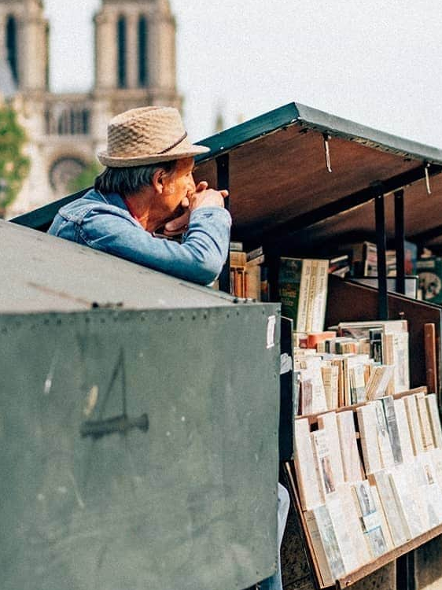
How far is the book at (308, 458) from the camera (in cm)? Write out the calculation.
Edge pixels: (296, 419), (313, 508)
Physical size: about 30.7 cm
Apparent size = sqrt((313 - 296)^2 + (508 - 419)^2) = 91 px
Focal length: about 1480 px
Depth = focal length * physical size / apparent size = 1480 * 30.7 / 91 = 499.3 cm
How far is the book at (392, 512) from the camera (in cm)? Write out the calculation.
Edge pixels: (378, 472), (405, 543)
Physical size: about 29.3 cm
Apparent size = sqrt((405 - 378)^2 + (543 - 472)^2) = 76 px
Depth = focal length * physical size / apparent size = 1480 * 29.3 / 76 = 570.6 cm
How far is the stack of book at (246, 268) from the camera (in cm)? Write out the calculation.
Edge pixels: (240, 243), (237, 297)
Physical size: about 22.8 cm
Apparent size = sqrt((240 - 237)^2 + (297 - 243)^2) = 54 px
Depth = focal length * physical size / apparent size = 1480 * 22.8 / 54 = 624.9 cm
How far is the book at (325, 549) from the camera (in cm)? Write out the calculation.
Edge pixels: (313, 508), (336, 582)
Physical size: about 26.1 cm
Apparent size = sqrt((336 - 313)^2 + (582 - 508)^2) = 77 px
Depth = focal length * physical size / apparent size = 1480 * 26.1 / 77 = 501.7 cm
